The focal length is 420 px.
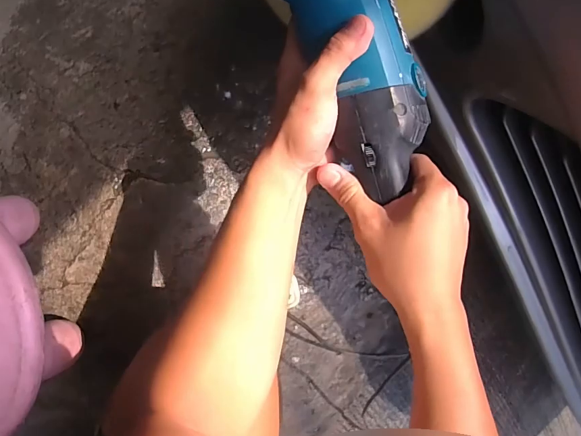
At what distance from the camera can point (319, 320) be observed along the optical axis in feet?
2.342

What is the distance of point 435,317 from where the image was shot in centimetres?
27.6

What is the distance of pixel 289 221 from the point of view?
333 mm

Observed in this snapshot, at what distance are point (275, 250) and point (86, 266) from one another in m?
0.386

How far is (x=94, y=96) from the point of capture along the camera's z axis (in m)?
0.592

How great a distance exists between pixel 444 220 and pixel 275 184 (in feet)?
0.422

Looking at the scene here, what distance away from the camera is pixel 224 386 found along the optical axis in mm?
302

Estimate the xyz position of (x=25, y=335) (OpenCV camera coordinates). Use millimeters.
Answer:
(-227, 96, 296)

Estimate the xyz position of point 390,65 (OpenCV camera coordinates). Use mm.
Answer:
(76, -113, 288)

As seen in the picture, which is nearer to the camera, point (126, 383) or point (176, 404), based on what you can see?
point (176, 404)

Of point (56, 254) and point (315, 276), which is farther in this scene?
point (315, 276)

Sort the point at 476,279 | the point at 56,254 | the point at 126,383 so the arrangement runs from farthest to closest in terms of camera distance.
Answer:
the point at 476,279, the point at 56,254, the point at 126,383

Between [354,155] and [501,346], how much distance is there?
91.6 cm

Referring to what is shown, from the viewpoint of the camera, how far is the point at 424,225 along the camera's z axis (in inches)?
11.18

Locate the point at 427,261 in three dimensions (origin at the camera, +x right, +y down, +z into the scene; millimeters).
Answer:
(97, 28, 281)

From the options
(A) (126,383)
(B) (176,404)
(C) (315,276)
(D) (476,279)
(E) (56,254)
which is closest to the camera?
(B) (176,404)

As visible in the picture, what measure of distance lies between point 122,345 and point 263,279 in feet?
1.216

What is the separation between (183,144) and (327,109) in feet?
1.314

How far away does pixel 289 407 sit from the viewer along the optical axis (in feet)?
2.393

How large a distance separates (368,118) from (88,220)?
0.463 metres

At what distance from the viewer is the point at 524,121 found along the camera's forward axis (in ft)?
1.330

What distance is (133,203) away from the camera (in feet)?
1.999

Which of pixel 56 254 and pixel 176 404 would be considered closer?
pixel 176 404
